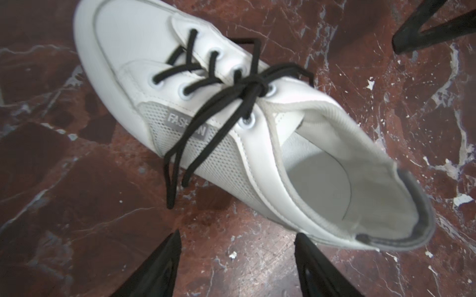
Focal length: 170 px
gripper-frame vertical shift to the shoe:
6.4 cm up
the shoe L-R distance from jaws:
0.5 cm left
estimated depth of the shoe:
8.5 cm
